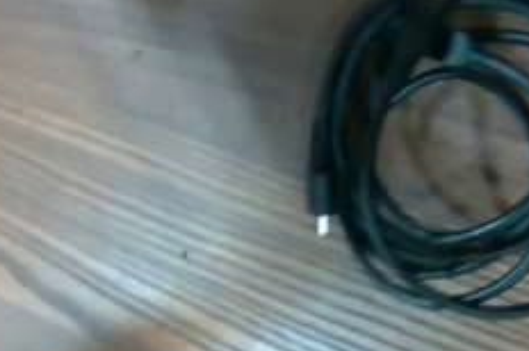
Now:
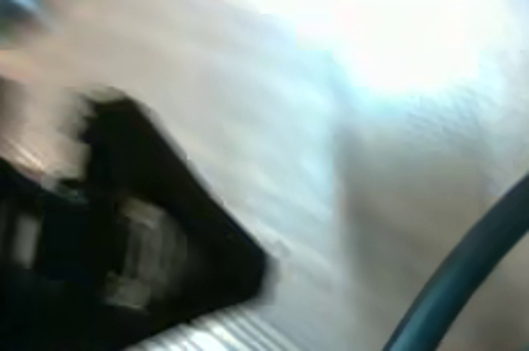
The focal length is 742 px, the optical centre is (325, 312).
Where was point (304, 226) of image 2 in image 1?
[146, 31]
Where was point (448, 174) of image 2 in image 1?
out of view
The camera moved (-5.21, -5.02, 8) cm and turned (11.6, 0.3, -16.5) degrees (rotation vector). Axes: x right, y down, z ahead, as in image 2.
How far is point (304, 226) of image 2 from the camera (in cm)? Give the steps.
Same point in image 1: (146, 31)
Lens distortion: small
Without the rotation = (146, 31) rotated by (-11.6, -0.3, 16.5) degrees = (214, 154)
Shift in x = 214 - 304 = -90 px
Pixels from centre = 214 - 325 = -111 px
Depth = (focal length × move right - pixels from centre × move ahead) / shift = (742 × (-5.21) - (-111) × 8) / (-90) = (-3865.82 - (-888)) / (-90) = -2977.82 / (-90) = 33.1 cm
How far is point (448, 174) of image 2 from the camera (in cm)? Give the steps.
Same point in image 1: out of view, so can't triangulate
Depth ≈ 29.6 cm
